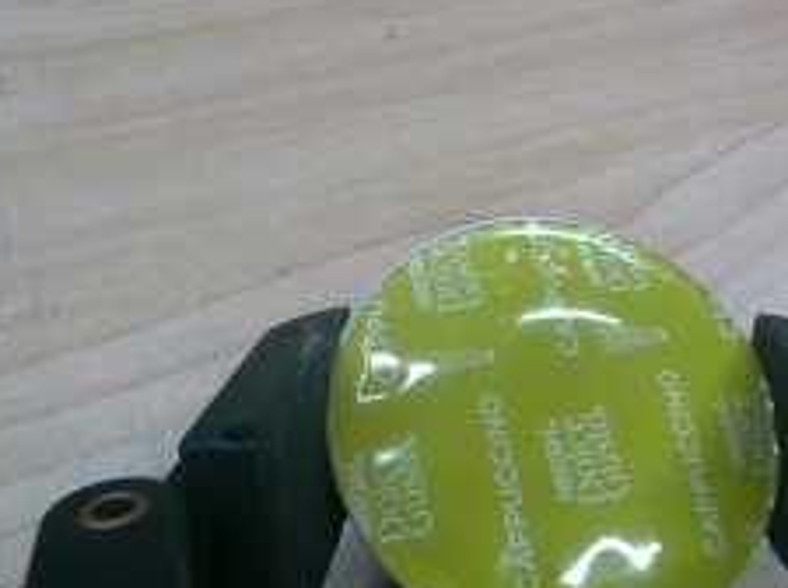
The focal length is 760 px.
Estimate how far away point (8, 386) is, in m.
0.14
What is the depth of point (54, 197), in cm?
15.6
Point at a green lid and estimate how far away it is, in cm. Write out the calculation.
Position in the image: (555, 453)
Edge pixels: (330, 437), (772, 437)
Span in pixels = 772 - 330 = 442 px
Physical span ≈ 4.8 cm
Depth = focal length × physical span / span in pixels = 760 × 4.8 / 442 = 8.3 cm
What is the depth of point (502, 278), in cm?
8.6
